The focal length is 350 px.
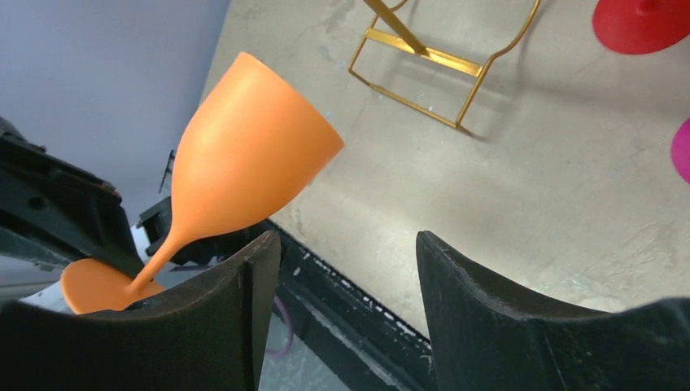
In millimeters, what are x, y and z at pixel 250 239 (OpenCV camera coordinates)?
(-160, 59, 556)

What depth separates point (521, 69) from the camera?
0.345 metres

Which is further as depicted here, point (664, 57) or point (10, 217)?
point (664, 57)

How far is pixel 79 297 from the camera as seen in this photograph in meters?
0.196

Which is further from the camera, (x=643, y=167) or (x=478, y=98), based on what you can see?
(x=478, y=98)

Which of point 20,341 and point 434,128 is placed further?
point 434,128

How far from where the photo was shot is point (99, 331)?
0.045 metres

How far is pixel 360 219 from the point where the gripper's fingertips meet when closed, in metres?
0.299

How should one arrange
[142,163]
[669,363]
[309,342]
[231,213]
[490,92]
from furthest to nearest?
[142,163] > [309,342] > [490,92] > [231,213] > [669,363]

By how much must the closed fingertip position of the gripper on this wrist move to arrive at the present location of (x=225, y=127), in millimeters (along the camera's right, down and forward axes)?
(-66, -55, 41)

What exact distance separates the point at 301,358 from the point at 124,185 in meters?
0.499

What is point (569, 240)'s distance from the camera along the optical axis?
0.312 meters

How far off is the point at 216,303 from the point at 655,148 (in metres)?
0.348

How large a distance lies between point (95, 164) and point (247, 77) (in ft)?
2.000

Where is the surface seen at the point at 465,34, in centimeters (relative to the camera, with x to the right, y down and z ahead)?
(12.4, -18.1, 38.1)

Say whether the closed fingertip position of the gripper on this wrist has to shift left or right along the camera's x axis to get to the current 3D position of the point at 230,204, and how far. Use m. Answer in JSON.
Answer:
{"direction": "left", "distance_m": 0.068}

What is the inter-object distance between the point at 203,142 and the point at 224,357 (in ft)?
0.461

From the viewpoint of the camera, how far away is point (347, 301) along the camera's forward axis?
44.6cm

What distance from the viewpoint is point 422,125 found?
1.326ft

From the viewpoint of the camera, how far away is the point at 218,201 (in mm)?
201

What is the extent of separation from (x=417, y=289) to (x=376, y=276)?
5.6cm

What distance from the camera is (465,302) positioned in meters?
0.086

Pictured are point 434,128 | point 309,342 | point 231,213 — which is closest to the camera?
point 231,213

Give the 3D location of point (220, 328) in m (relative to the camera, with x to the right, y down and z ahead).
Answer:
(-0.030, 0.029, 0.081)

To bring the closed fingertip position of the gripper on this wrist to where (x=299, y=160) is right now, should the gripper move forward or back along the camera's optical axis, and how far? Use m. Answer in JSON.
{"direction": "forward", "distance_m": 0.049}

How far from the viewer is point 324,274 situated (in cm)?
47.3

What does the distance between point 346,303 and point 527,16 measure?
1.228 feet
